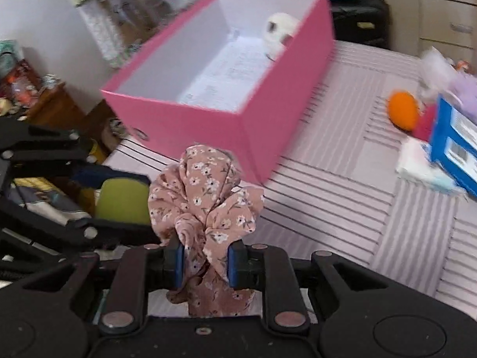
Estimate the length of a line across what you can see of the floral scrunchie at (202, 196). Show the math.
Physical size ≈ 4.6 cm
Edge pixels: (151, 225), (245, 236)
Size in pixels = √((245 - 151)² + (236 - 225)²) = 95 px
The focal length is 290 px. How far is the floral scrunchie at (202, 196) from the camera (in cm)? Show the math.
Distance = focal length × physical size / size in pixels = 290 × 4.6 / 95 = 14.0 cm
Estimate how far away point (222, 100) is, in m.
0.42
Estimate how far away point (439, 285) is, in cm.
17.8
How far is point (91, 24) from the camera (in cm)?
105.9
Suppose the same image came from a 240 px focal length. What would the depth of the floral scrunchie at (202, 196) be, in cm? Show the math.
Distance = focal length × physical size / size in pixels = 240 × 4.6 / 95 = 11.6 cm
